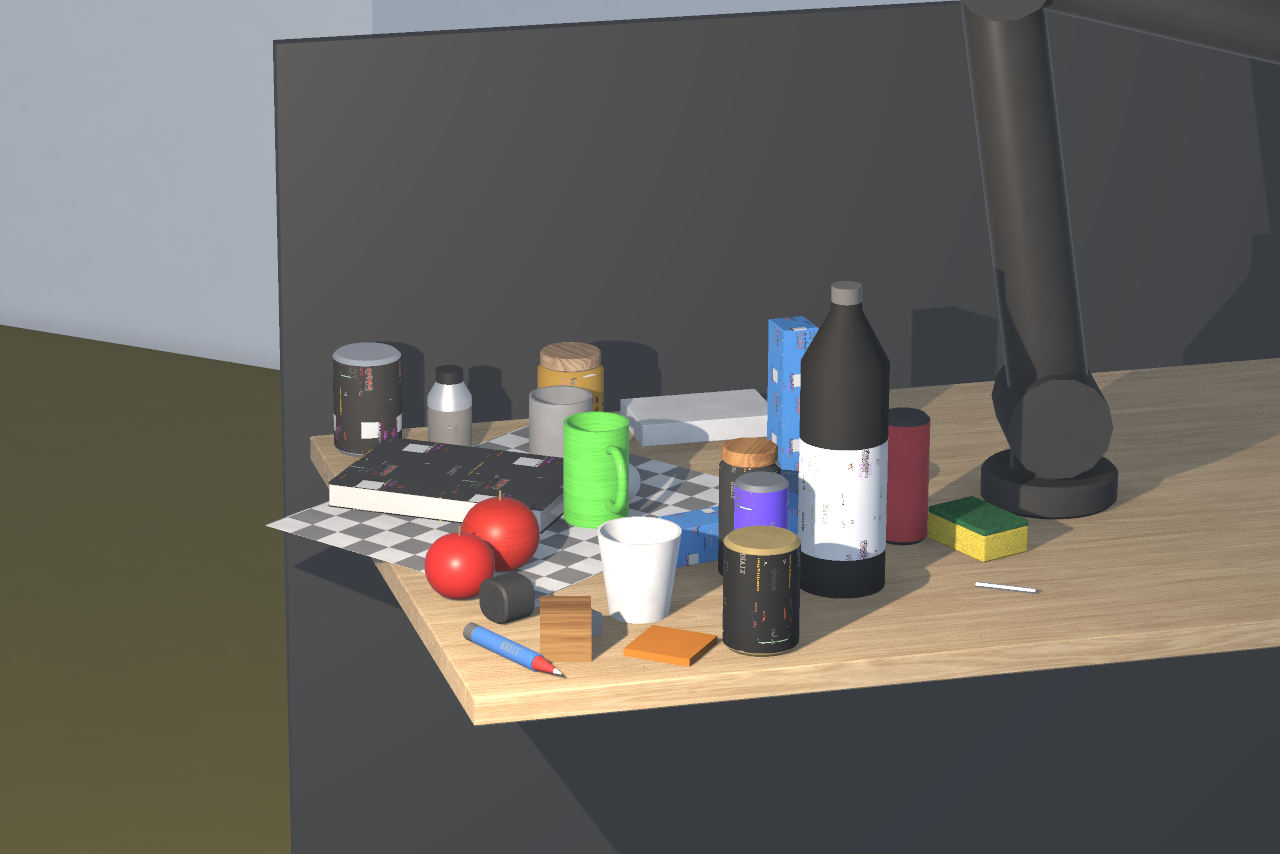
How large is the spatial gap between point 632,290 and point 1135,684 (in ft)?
2.738

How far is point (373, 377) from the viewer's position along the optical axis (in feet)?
15.478

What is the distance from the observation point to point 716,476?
184.81 inches

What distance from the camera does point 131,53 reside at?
24.733ft

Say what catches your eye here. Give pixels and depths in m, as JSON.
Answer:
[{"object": "box", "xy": [696, 417], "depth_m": 4.806}, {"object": "mug", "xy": [596, 468], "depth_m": 4.515}]

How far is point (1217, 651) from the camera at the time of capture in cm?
428.9

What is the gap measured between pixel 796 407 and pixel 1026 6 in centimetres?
51.1

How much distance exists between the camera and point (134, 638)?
6.373 metres

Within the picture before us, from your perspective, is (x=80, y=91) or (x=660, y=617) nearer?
(x=660, y=617)

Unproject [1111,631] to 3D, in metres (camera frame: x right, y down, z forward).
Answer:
(0.459, 0.199, 4.265)

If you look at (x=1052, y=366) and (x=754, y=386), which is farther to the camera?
(x=754, y=386)

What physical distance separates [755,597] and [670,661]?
0.101 m

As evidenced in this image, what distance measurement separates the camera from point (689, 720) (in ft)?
16.930

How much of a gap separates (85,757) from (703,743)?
1.137m

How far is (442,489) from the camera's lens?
4.573 meters

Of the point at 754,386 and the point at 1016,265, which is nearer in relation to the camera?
the point at 1016,265

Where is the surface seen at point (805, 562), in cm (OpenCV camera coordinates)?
(16.4, 13.5, 435.6)

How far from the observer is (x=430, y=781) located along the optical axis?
509.6 centimetres
